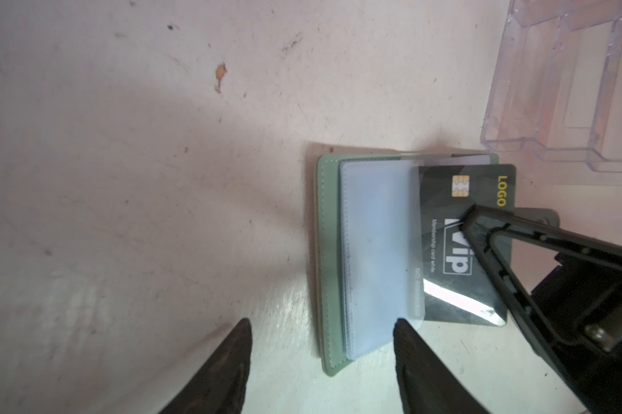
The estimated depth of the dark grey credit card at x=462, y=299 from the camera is 13.7 cm.
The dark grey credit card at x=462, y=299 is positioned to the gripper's right.
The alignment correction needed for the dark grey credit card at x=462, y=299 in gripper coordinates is 8.2 cm to the right and 2.2 cm down.
